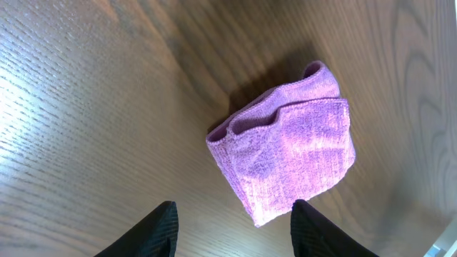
Need depth of the soft lilac terry cloth near (x=281, y=147) from the camera. No need to be exact.
9 inches.

The soft lilac terry cloth near (x=281, y=147) on the left side of the tool? Answer yes or no.
No.

